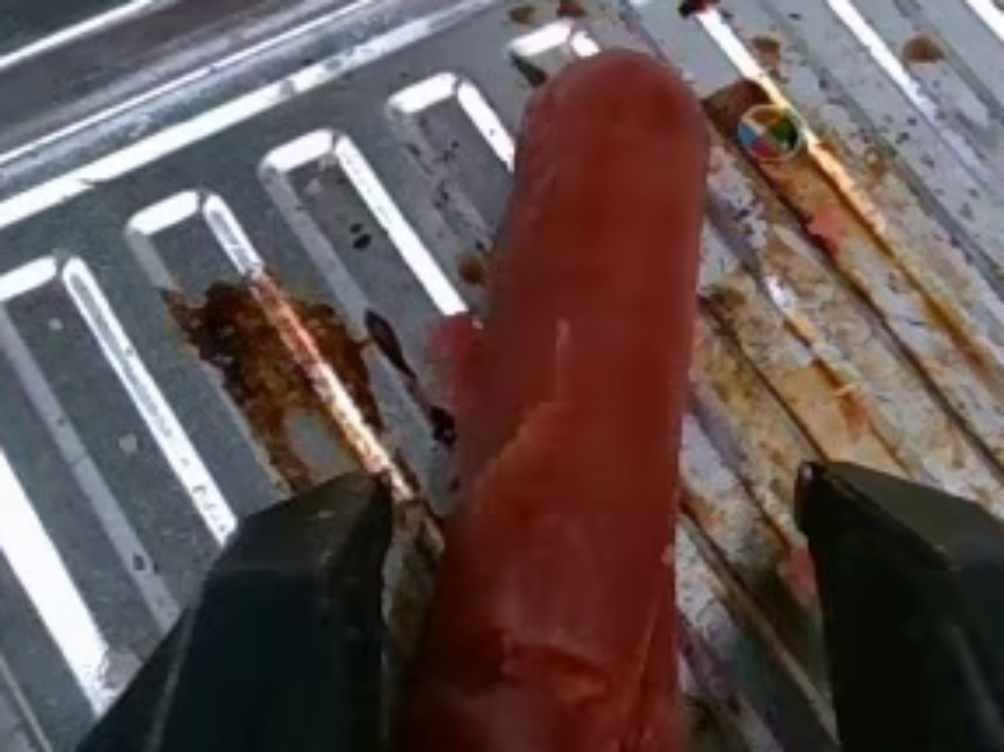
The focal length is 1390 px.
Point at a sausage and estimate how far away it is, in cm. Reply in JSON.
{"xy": [536, 725], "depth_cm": 8.3}
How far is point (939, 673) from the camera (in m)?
0.073
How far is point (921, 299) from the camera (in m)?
0.123
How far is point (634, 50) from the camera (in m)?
0.132
